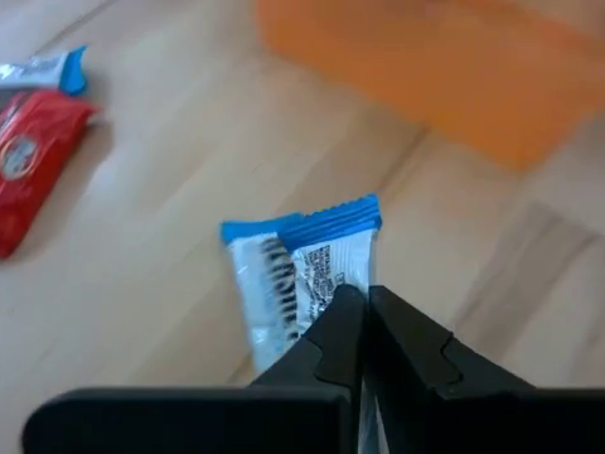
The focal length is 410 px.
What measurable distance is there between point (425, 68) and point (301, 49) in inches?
2.87

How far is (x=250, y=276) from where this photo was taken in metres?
0.165

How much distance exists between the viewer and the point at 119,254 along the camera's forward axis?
7.07 inches

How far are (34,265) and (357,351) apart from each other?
0.544 ft

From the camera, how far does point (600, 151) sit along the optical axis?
18.5 cm

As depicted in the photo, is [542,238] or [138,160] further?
[138,160]

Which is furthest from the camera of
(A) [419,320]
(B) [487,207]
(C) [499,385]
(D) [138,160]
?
(D) [138,160]

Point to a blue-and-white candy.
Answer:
(298, 273)

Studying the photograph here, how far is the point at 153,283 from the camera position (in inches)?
6.78

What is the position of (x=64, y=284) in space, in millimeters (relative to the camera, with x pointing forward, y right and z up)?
(175, -99, -24)

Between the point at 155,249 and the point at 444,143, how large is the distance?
0.141 meters

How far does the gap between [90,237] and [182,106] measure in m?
0.080

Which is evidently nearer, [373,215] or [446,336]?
[446,336]

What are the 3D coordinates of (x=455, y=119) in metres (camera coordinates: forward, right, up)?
(0.180, 0.069, 0.049)

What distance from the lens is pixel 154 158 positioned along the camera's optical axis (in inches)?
7.92

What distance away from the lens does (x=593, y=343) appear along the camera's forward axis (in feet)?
0.484

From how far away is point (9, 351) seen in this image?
16.4 cm

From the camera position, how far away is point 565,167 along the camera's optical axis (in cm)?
18.3
